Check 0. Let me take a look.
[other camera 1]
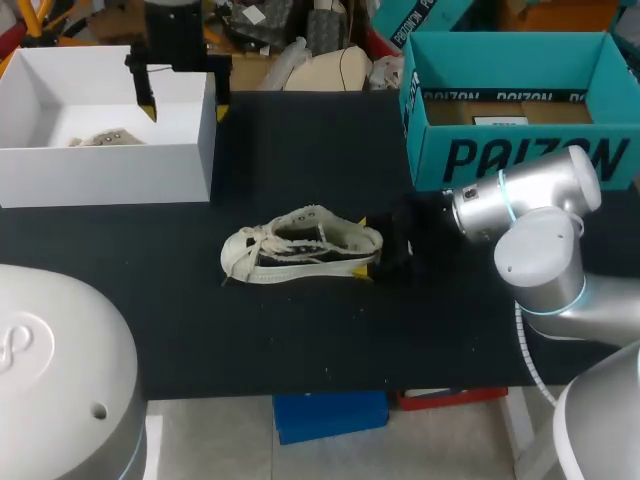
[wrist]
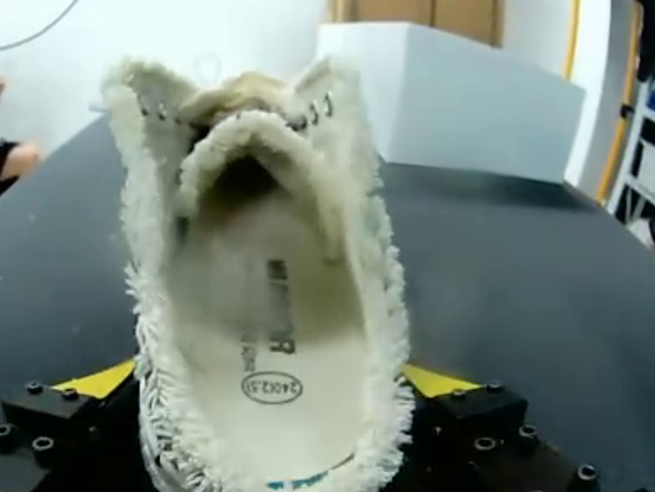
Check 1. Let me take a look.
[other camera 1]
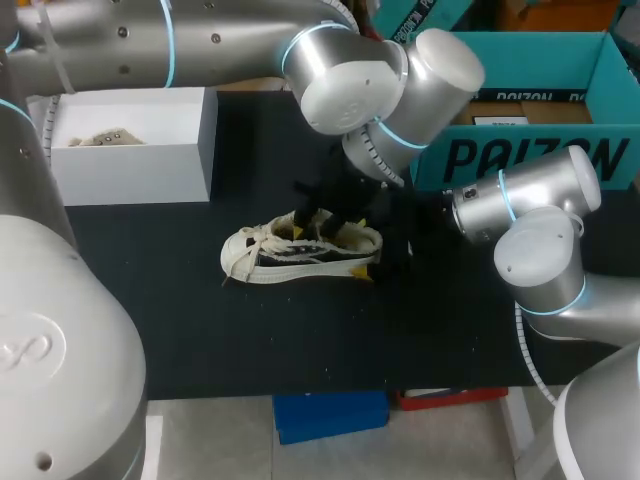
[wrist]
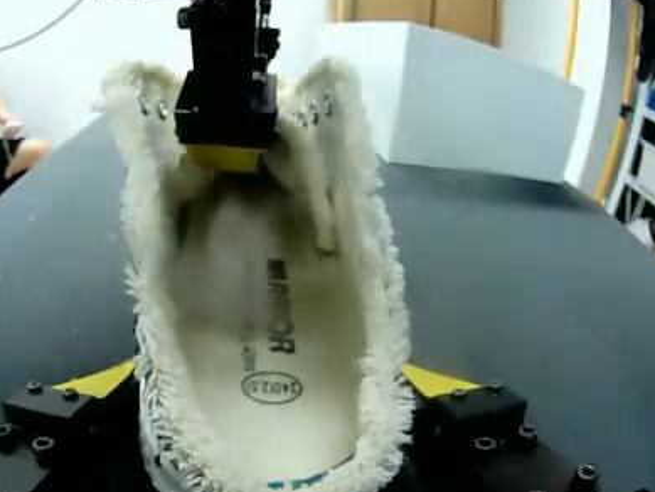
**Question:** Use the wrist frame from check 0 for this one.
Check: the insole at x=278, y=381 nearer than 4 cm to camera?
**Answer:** no

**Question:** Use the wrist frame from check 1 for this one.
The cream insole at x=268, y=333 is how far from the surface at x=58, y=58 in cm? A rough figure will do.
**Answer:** 170 cm

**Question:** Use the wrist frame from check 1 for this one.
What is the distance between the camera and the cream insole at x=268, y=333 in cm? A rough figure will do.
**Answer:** 11 cm

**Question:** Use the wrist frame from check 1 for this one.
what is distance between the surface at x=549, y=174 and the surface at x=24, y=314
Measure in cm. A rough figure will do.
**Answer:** 55 cm

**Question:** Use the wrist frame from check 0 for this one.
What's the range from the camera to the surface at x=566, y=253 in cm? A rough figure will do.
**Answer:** 25 cm

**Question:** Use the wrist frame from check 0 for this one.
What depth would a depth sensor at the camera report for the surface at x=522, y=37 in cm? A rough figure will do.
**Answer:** 125 cm

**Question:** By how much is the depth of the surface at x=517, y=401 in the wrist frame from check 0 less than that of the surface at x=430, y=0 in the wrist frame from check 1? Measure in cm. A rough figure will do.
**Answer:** 111 cm

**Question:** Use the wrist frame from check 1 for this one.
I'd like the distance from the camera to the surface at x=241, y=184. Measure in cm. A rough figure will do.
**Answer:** 16 cm

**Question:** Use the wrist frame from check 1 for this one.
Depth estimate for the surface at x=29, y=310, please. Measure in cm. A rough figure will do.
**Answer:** 12 cm

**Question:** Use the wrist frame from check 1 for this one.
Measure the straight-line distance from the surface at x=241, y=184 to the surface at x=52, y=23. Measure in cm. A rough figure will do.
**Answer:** 165 cm

